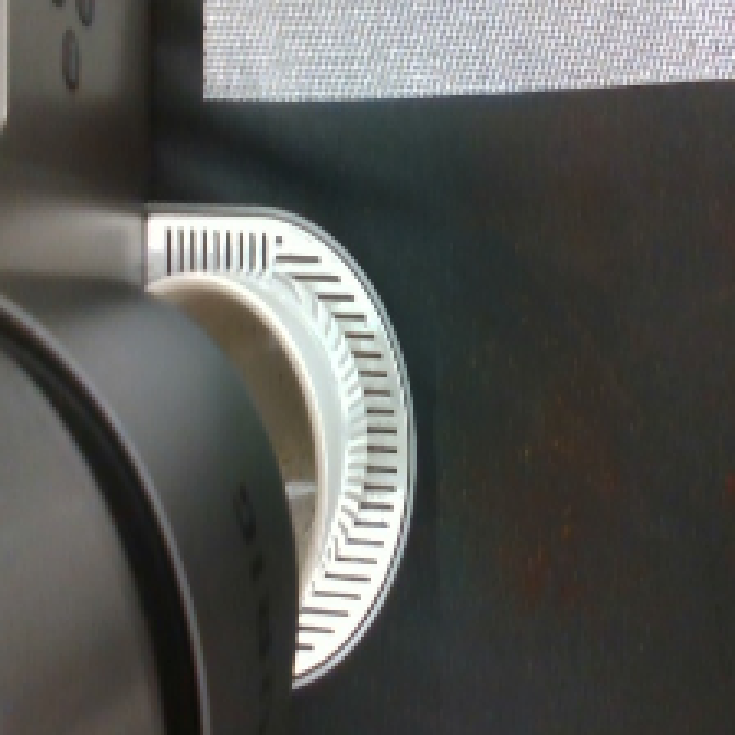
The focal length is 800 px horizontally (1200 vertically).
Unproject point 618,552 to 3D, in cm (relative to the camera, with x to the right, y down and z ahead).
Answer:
(11.2, 5.8, 38.1)

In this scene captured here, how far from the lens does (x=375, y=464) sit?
1.202 ft

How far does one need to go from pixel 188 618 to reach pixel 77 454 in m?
0.024

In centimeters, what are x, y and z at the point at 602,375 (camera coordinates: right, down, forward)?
(10.4, 0.2, 37.9)

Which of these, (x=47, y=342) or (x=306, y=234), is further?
(x=306, y=234)

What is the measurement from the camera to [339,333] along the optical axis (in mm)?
363

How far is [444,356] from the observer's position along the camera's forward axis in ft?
1.267

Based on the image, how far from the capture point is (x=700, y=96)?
371 millimetres

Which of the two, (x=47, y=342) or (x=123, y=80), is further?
(x=123, y=80)

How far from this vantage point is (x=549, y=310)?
0.381 metres

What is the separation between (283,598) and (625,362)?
245 mm

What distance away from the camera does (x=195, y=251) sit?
0.374 m

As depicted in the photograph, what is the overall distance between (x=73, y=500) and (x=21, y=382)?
0.015 m

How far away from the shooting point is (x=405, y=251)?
1.267 ft

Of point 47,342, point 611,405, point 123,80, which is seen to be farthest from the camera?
point 611,405

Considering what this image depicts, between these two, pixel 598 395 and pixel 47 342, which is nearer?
pixel 47 342

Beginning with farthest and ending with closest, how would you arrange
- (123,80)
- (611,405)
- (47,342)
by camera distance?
(611,405)
(123,80)
(47,342)

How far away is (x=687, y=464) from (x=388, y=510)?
0.139 meters

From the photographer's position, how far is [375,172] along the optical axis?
0.386 m

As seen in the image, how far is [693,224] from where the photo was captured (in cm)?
37.3

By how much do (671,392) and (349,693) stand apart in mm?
181

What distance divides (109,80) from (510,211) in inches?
7.16

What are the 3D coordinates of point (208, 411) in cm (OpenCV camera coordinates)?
(-3.4, 0.6, 16.0)
